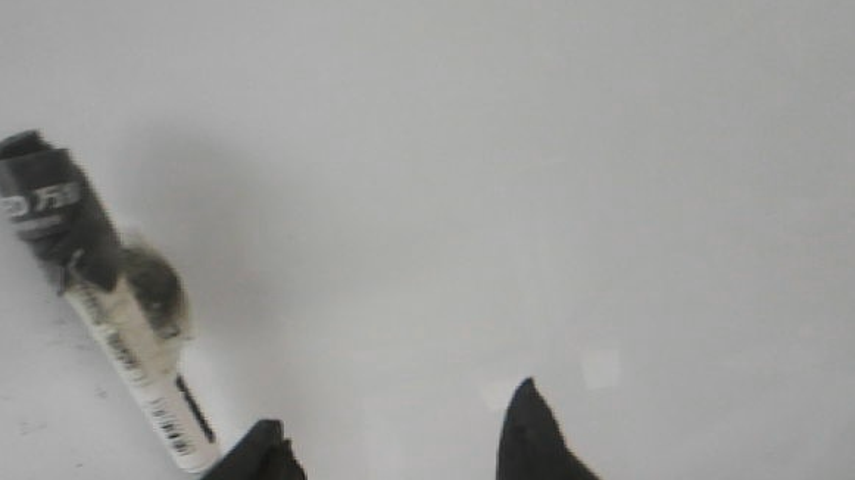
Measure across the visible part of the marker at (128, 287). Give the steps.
True size ~ 2.9 cm
Opposite edges: (83, 319), (165, 262)
Size in pixels = sqrt((165 - 83)**2 + (319 - 262)**2) = 100 px
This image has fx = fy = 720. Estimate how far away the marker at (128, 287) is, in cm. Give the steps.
Distance from the camera = focal length * true size / size in pixels = 720 * 2.9 / 100 = 20.9 cm
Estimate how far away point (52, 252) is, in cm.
18.5
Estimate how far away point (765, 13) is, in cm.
23.0
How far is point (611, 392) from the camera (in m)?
0.291
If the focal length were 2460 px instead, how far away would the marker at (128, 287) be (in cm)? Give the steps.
Distance from the camera = focal length * true size / size in pixels = 2460 * 2.9 / 100 = 71.3 cm
